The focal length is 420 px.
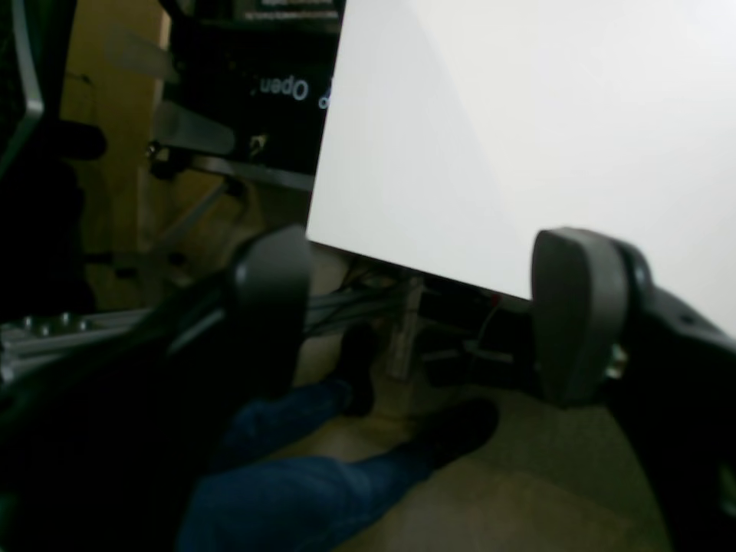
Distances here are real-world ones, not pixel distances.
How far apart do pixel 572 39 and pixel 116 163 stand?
6.570 ft

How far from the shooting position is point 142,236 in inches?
59.58

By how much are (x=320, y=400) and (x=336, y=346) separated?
19.9cm

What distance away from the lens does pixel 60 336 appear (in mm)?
439

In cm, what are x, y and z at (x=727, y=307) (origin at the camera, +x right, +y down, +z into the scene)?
(16.9, 1.5, 17.3)

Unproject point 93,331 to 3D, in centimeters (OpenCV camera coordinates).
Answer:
(-27.3, 5.7, 46.0)

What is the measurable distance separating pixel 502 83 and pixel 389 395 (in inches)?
39.05

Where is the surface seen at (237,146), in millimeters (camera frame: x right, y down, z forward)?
(-282, -284, 968)

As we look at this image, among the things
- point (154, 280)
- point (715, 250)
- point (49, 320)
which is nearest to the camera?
point (715, 250)

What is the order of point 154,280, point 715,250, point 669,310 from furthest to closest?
point 154,280 → point 715,250 → point 669,310

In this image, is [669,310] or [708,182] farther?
[708,182]

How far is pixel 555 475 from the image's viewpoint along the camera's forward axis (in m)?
0.896

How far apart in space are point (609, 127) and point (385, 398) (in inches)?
40.03

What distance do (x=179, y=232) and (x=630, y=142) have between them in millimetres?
1469

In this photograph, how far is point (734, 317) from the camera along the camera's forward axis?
0.563ft

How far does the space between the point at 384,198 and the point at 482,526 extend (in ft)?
3.360

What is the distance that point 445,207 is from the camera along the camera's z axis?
0.824 feet

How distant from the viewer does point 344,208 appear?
29.2 centimetres

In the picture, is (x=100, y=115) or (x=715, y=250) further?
(x=100, y=115)

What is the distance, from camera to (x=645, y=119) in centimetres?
19.0

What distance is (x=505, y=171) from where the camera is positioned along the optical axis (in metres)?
0.230

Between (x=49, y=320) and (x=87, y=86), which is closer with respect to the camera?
(x=49, y=320)

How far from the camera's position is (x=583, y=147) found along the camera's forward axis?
20.7 cm
